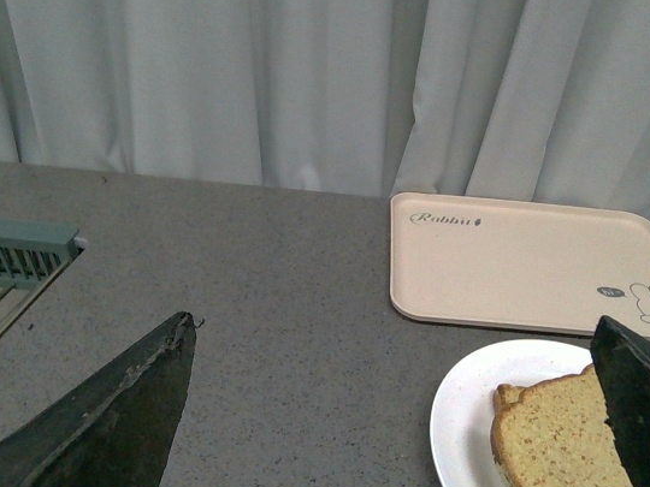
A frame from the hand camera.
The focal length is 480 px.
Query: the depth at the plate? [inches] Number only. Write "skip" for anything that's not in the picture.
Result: 14.9
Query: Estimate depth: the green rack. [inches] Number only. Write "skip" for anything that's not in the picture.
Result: 24.3
